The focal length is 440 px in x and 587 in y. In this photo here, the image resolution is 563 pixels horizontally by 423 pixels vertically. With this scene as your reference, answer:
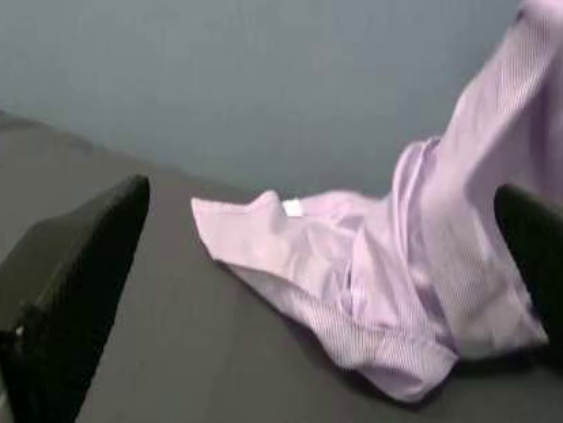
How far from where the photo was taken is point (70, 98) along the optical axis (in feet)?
2.378

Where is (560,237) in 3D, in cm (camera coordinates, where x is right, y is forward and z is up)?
(6.4, 10.1, -0.4)

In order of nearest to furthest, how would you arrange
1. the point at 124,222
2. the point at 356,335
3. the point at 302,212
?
the point at 124,222
the point at 356,335
the point at 302,212

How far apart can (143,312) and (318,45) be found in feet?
1.319

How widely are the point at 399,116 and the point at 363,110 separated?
5.5 centimetres

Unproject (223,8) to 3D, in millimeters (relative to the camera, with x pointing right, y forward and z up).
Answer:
(-88, 669, 231)

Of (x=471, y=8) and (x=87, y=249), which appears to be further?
(x=471, y=8)

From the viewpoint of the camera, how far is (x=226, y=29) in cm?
67.5

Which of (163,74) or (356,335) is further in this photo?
(163,74)

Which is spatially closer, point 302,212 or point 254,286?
point 254,286

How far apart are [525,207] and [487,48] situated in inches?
24.02

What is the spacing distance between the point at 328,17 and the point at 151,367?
458mm

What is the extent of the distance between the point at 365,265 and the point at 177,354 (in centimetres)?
19.2

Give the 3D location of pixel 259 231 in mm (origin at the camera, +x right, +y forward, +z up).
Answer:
(-27, 528, -18)

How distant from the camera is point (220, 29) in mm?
676

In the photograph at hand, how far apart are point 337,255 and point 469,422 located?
175 mm

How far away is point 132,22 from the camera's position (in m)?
0.686

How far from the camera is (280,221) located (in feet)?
1.834

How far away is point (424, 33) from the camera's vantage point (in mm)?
651

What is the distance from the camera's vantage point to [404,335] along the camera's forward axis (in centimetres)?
40.0

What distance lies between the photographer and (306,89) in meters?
0.686

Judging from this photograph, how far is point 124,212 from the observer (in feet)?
0.364

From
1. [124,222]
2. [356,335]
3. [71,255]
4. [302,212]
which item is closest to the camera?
[71,255]
